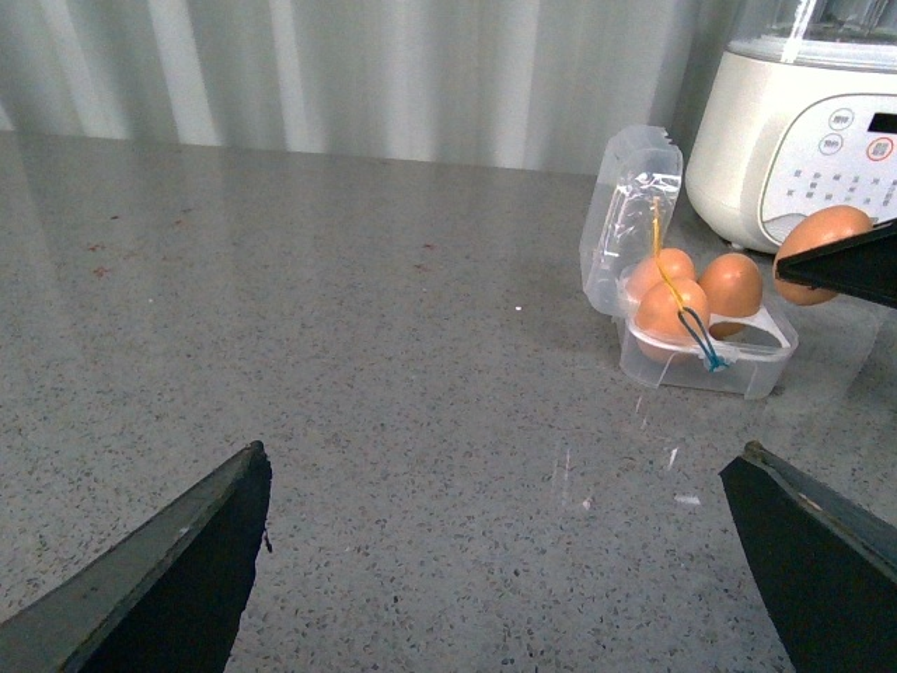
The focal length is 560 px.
How far do I need to slide sideways to line up with the egg near column 836, row 223, in inches? Roughly 6.9 inches to the right for the egg near column 836, row 223.
Along the approach direction, how far must the gripper still advance to reach the egg near column 836, row 223, in inches? Approx. 7.1 inches.
